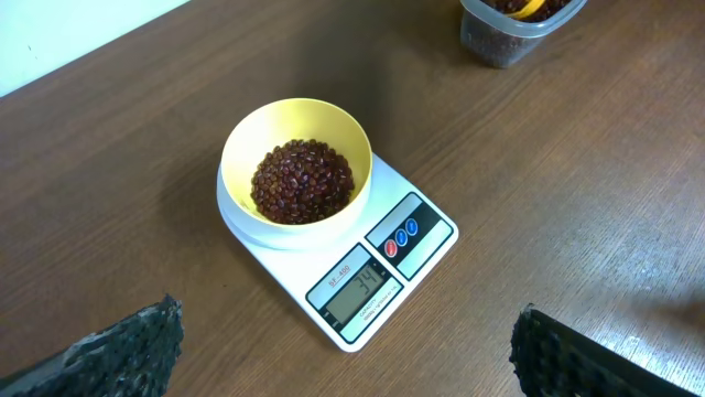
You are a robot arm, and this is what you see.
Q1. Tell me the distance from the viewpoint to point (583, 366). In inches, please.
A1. Its depth is about 2.8 in.

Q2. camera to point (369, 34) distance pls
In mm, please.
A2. 474 mm, roughly.

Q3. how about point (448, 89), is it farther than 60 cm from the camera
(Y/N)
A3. N.

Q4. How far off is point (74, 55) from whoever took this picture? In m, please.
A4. The camera is 0.440 m from point (74, 55).

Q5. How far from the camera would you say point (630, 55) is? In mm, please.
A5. That's 469 mm.

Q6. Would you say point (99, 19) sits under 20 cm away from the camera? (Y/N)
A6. N.

